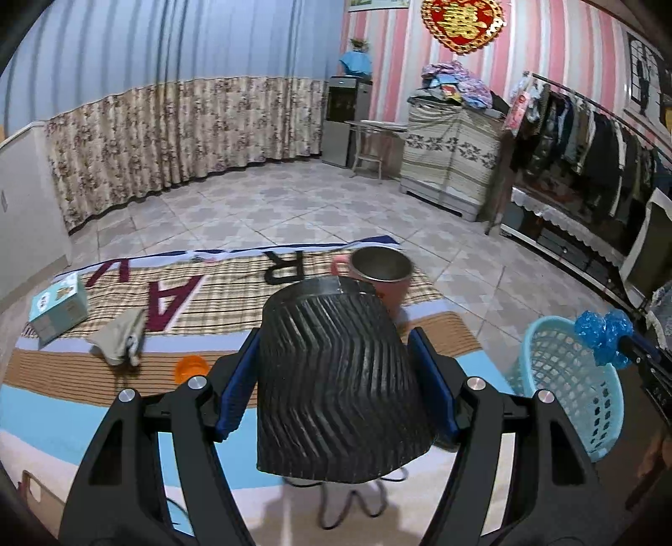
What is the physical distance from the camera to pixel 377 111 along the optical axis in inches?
95.71

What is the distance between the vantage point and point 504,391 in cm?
23.1

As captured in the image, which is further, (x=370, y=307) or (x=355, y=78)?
(x=355, y=78)

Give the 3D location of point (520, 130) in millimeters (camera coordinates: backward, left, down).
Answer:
(-1311, -1317, -977)

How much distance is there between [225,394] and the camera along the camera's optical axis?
0.232 feet

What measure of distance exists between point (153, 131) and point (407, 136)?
2.107 m

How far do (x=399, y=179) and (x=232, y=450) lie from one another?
2607 mm

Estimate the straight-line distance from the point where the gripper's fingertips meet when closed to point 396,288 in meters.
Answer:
0.159

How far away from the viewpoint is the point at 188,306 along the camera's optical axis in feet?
0.967

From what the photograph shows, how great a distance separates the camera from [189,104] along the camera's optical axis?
5.238 feet

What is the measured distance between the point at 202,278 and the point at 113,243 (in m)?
1.482

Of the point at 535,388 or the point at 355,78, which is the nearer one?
the point at 535,388

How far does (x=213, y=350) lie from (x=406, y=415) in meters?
0.239

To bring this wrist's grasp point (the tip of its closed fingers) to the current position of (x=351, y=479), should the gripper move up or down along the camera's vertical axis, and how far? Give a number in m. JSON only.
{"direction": "down", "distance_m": 0.030}

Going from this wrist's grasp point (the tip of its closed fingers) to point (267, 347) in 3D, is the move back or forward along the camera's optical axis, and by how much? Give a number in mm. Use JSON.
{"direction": "back", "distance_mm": 33}

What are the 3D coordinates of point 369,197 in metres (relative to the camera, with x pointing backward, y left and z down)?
(-2.010, -0.267, -0.557)

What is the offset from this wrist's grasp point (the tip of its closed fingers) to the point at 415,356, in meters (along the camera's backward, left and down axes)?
(0.029, -0.033, 0.003)

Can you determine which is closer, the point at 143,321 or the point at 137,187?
the point at 143,321

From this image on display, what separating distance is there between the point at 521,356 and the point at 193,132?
2.476 meters

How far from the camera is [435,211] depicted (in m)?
1.931

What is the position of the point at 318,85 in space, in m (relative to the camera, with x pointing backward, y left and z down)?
(-2.357, 0.196, -2.000)

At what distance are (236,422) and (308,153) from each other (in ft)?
9.966

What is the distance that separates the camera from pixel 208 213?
61.06 inches

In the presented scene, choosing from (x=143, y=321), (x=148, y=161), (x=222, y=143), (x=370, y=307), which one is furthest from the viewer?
(x=222, y=143)

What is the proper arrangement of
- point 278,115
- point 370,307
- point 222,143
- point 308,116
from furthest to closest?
point 308,116 → point 278,115 → point 222,143 → point 370,307

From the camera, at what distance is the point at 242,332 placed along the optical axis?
27.7 centimetres

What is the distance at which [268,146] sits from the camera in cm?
244.0
